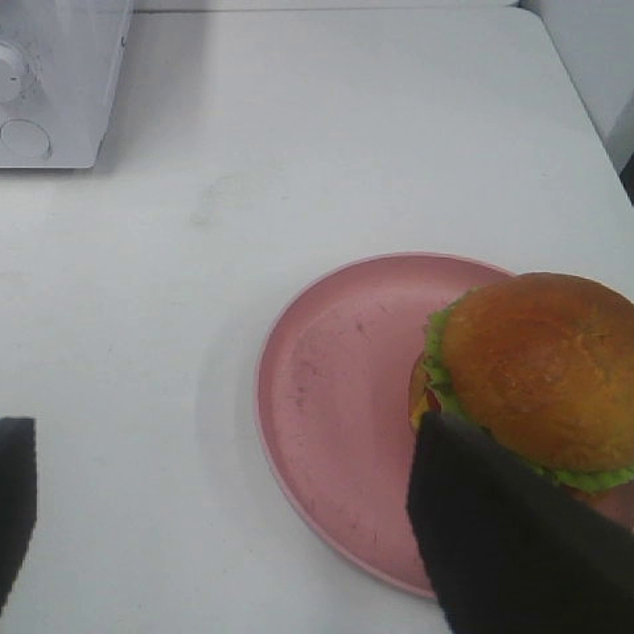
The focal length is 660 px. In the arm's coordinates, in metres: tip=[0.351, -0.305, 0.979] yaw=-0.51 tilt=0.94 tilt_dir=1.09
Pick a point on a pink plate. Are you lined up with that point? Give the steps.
Pink plate: pixel (342, 383)
Spot straight below the gripper: (228, 622)
Offset right in the picture ~ 0.071 m
Offset up in the picture ~ 0.130 m
Picture right, in the arm's axes = (cos(yaw), sin(yaw)) = (cos(-0.51), sin(-0.51)) = (0.873, -0.488)
Picture up, in the arm's axes = (-sin(yaw), cos(yaw)) = (0.488, 0.873)
Move = offset right * picture right + offset up * picture up = 0.071 * (0.873, -0.488) + 0.130 * (0.488, 0.873) = (0.125, 0.079) m
Target = tip + move = (0.351, -0.305) + (0.125, 0.079) = (0.476, -0.226) m
Distance to move = sqrt(0.125**2 + 0.079**2) = 0.148 m
Lined up (within 0.02 m)? 0.148 >= 0.02, so no
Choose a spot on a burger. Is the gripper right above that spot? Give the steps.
Burger: pixel (548, 370)
Spot straight below the gripper: (228, 622)
Offset right in the picture ~ 0.149 m
Offset up in the picture ~ 0.095 m
Picture right, in the arm's axes = (cos(yaw), sin(yaw)) = (cos(-0.51), sin(-0.51)) = (0.873, -0.488)
Picture up, in the arm's axes = (-sin(yaw), cos(yaw)) = (0.488, 0.873)
Move = offset right * picture right + offset up * picture up = 0.149 * (0.873, -0.488) + 0.095 * (0.488, 0.873) = (0.176, 0.010) m
Target = tip + move = (0.351, -0.305) + (0.176, 0.010) = (0.527, -0.295) m
Distance to move = sqrt(0.176**2 + 0.010**2) = 0.176 m
Lined up (within 0.02 m)? 0.176 >= 0.02, so no
